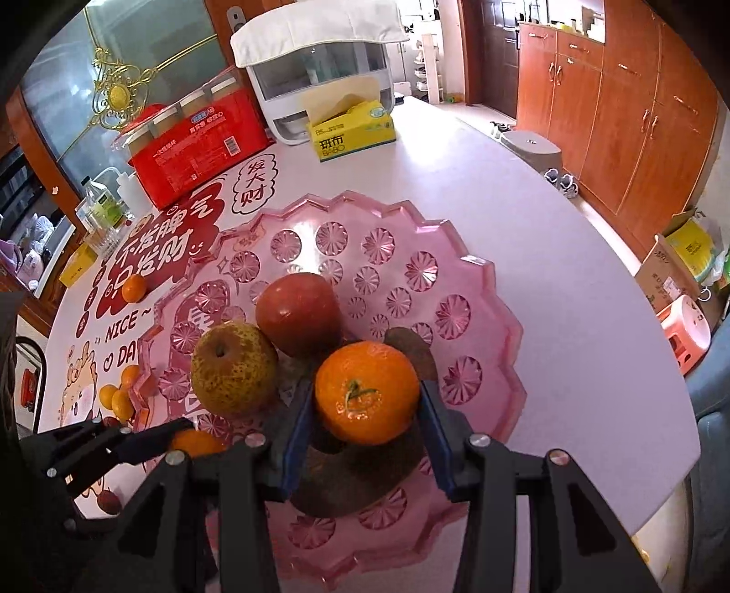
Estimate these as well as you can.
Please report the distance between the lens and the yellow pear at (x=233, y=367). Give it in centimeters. The depth of the yellow pear at (x=233, y=367) is 16.3 centimeters.
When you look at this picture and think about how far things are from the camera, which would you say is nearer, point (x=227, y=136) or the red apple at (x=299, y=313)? Comparing how far point (x=227, y=136) and the red apple at (x=299, y=313) are from the camera, the nearer is the red apple at (x=299, y=313).
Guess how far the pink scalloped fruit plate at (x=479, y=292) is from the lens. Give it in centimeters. The pink scalloped fruit plate at (x=479, y=292) has a depth from the camera of 16.0 centimeters.
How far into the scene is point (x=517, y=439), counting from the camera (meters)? In this image, the depth of point (x=517, y=439) is roughly 0.165 meters.
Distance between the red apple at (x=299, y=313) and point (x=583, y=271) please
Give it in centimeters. From the red apple at (x=299, y=313) to point (x=583, y=271) it is 27.6 centimeters.
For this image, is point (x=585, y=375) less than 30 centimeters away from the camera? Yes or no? yes
